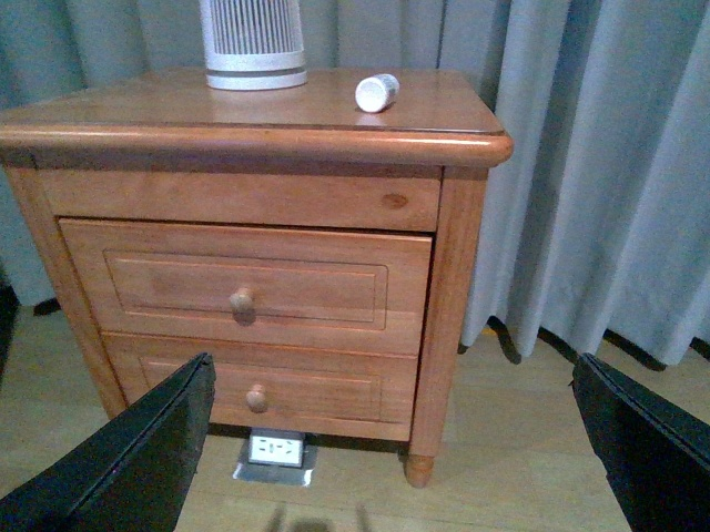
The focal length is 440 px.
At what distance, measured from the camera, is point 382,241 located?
412 millimetres

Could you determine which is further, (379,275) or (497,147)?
(379,275)

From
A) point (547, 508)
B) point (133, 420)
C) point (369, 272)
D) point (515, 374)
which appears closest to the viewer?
point (133, 420)

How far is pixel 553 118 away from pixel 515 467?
21.22 inches

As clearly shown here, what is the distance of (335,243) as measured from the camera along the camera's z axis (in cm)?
41.7

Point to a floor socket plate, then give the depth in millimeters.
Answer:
(275, 450), 653 millimeters

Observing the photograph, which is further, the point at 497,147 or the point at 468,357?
the point at 468,357

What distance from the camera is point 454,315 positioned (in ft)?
1.475

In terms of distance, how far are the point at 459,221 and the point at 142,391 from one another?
1.494 ft

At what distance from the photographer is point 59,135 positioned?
37.9cm

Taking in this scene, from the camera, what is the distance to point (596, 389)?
92 mm

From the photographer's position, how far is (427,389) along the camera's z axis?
1.665 ft

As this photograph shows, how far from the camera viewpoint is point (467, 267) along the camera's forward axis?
1.376 ft

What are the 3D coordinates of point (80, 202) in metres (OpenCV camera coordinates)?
(-0.267, -0.067, 0.425)

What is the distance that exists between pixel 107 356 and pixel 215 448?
25.1cm

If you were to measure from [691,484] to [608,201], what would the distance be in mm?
752

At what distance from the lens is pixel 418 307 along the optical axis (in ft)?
1.475

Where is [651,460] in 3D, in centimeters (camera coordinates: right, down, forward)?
(5.3, 3.4, 7.8)
